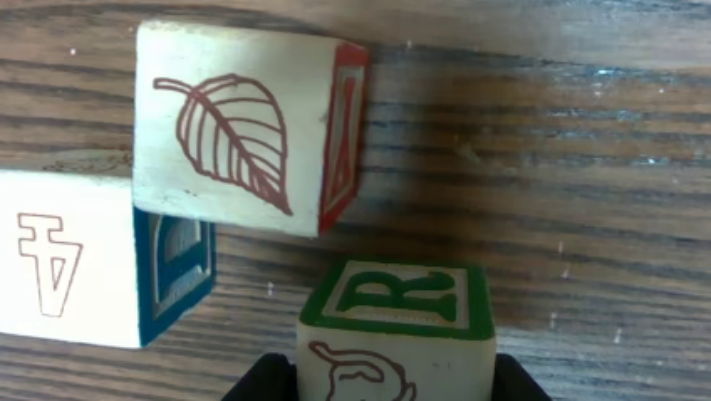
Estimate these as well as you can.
- Pick the farther one: the spot at pixel 503,369 or the spot at pixel 624,317.
(A) the spot at pixel 624,317
(B) the spot at pixel 503,369
- A
- What's the camera depth reading for the spot at pixel 455,83?
(A) 10.2 centimeters
(B) 6.8 centimeters
- A
- nearer the camera? the spot at pixel 72,39 or the spot at pixel 81,250
(A) the spot at pixel 72,39
(B) the spot at pixel 81,250
- B
- Find the distance between the spot at pixel 696,67 and the camera.
(A) 6.4 centimeters
(B) 9.4 centimeters
- B
